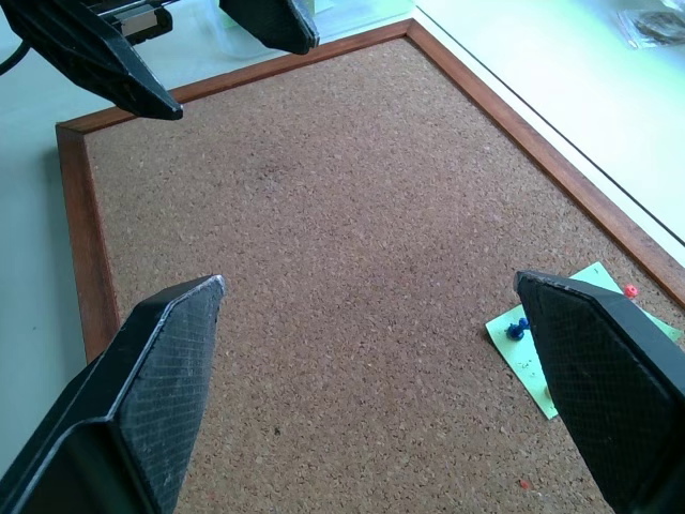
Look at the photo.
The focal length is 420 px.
Please estimate how far pixel <627, 450> lies from pixel <119, 131>. Use centimeters. A rough figure will do. Just the number. -> 34
Please estimate how far pixel <629, 444> lies from pixel <467, 96>. Use centimeters. A rough figure will do. Just the number. -> 29
Please estimate how far pixel <489, 490> lies from pixel <396, 33>. Use centimeters. A rough figure will do. Just the number. -> 34
I'd like to know which is nearer the camera: pixel <629, 444> or pixel <119, 131>. -> pixel <629, 444>
Along the viewing direction, how far away is pixel <467, 96>? Use centimeters. A rough figure will do. Just the number. -> 31
Which is further into the scene, pixel <627, 450> or pixel <427, 130>? -> pixel <427, 130>
depth from camera for pixel <489, 490>
Use centimeters. A rough figure will do. Just the number. -> 17
Report the depth value at pixel <396, 33>. Use centimeters. A rough figure will do. Just the number. -> 35
